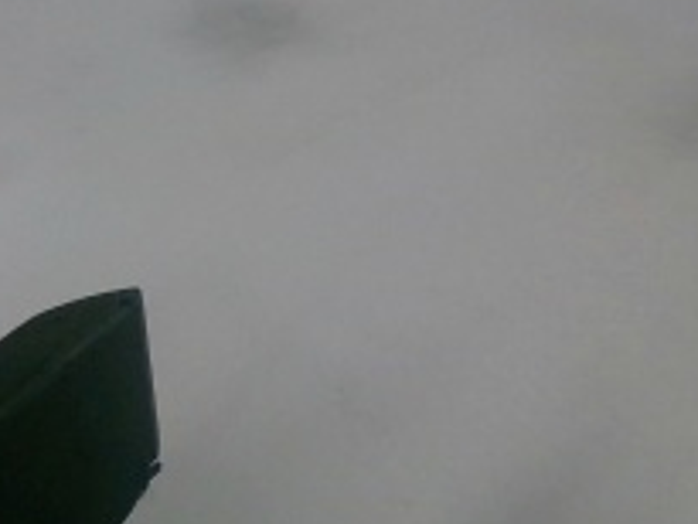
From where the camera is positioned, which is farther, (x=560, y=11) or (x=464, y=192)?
(x=560, y=11)

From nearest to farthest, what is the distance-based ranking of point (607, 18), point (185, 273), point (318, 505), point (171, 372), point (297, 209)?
1. point (318, 505)
2. point (171, 372)
3. point (185, 273)
4. point (297, 209)
5. point (607, 18)

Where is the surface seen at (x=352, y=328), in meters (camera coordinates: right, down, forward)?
(0.002, 0.021, 0.237)

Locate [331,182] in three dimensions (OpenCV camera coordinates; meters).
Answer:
(-0.005, -0.030, 0.285)

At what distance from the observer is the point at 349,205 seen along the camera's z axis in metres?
0.28

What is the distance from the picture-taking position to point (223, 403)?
215mm

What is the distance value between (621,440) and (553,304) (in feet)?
0.18

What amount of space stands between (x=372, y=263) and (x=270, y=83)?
111mm

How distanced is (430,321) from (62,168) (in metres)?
0.14

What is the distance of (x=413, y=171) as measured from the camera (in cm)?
29.3

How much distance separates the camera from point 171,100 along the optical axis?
1.020ft

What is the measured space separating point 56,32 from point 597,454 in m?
0.28

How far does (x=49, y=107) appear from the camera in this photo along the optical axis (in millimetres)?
300

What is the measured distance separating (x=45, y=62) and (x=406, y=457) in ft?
0.74

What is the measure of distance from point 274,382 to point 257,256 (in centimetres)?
5.1

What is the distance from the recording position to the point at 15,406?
0.07 meters

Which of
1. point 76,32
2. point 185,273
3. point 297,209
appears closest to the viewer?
point 185,273

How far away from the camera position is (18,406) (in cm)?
6.8

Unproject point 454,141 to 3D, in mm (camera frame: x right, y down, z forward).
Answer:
(45, -51, 310)

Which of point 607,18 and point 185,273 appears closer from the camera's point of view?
point 185,273

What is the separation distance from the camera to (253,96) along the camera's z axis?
318mm

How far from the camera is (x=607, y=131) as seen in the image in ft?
1.07

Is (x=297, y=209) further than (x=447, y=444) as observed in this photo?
Yes
